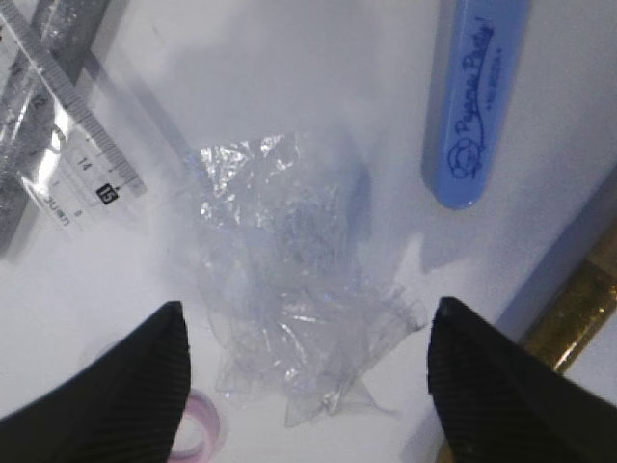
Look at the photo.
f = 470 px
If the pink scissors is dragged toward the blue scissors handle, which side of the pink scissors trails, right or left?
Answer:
left
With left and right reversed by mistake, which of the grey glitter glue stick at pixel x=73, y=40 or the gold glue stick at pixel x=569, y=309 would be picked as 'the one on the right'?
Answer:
the grey glitter glue stick
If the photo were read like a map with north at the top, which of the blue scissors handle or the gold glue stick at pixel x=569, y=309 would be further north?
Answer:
the blue scissors handle
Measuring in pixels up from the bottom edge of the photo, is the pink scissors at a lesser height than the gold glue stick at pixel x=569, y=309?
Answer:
yes
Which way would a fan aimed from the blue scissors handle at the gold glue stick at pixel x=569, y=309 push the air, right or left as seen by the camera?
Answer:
right
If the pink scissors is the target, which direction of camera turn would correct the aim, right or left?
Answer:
left
